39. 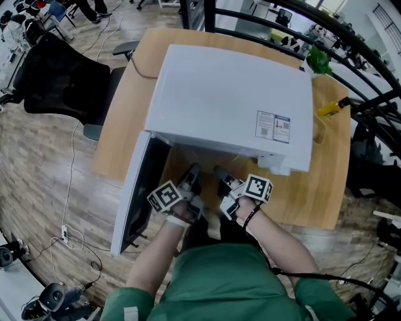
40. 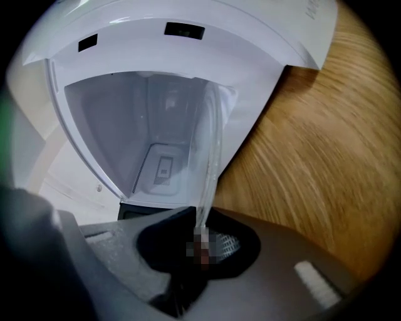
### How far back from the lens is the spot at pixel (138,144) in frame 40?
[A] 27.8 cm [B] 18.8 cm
A

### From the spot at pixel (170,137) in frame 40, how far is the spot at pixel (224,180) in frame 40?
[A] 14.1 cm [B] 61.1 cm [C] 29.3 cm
C

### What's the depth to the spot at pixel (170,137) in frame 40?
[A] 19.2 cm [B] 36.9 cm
B

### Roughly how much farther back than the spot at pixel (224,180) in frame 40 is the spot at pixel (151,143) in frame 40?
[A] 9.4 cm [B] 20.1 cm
B

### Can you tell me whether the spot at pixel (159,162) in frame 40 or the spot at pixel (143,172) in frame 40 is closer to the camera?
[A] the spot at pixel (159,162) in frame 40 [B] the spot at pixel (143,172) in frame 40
B

